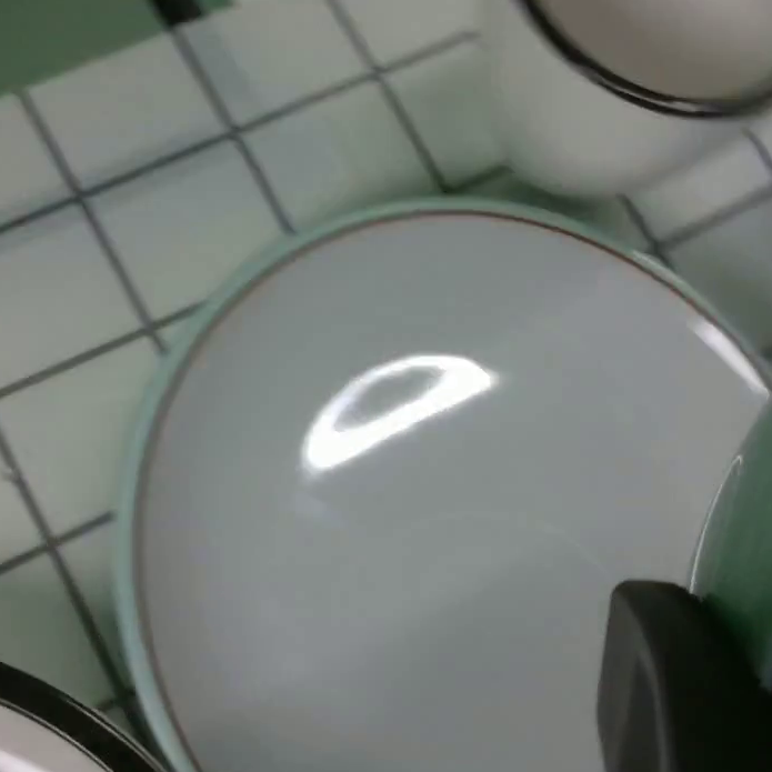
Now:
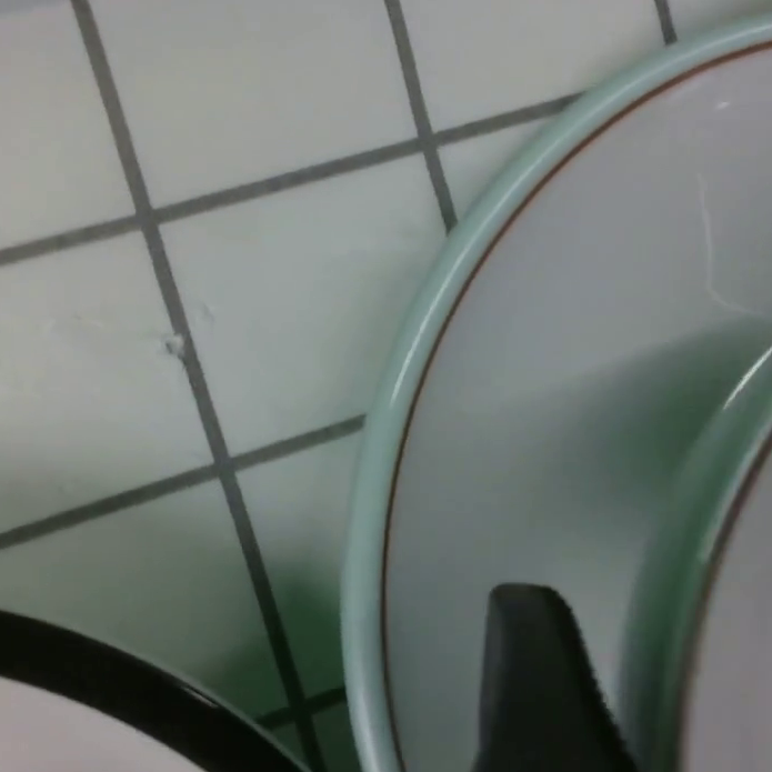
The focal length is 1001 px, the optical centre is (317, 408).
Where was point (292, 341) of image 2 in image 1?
[83, 458]
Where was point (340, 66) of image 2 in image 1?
[91, 288]
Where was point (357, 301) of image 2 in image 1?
[122, 427]
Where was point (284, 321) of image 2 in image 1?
[76, 447]
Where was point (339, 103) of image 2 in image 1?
[93, 311]
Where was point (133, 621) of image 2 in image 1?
[2, 649]
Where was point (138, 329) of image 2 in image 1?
out of view
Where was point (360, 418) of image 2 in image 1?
[134, 499]
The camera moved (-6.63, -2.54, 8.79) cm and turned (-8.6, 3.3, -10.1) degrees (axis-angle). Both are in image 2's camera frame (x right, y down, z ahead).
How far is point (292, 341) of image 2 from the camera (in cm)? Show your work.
In image 1: (83, 458)
Lens distortion: small
Without the rotation = (83, 458) rotated by (8.6, -3.3, 10.1) degrees = (28, 260)
Parallax in x = 28 − 292 = -264 px
Pixels from centre = 28 − 317 = -289 px
Depth = (focal length × move right − pixels from centre × move ahead) / parallax = (1001 × (-6.63) − (-289) × 8.79) / (-264) = (-6636.63 − (-2540.31)) / (-264) = -4096.32 / (-264) = 15.5 cm
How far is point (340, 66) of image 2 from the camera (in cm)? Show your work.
In image 1: (91, 288)
Lens distortion: small
Without the rotation = (91, 288) rotated by (8.6, -3.3, 10.1) degrees = (61, 84)
Parallax in x = 61 − 340 = -279 px
Pixels from centre = 61 − 317 = -256 px
Depth = (focal length × move right − pixels from centre × move ahead) / parallax = (1001 × (-6.63) − (-256) × 8.79) / (-279) = (-6636.63 − (-2250.24)) / (-279) = -4386.39 / (-279) = 15.7 cm
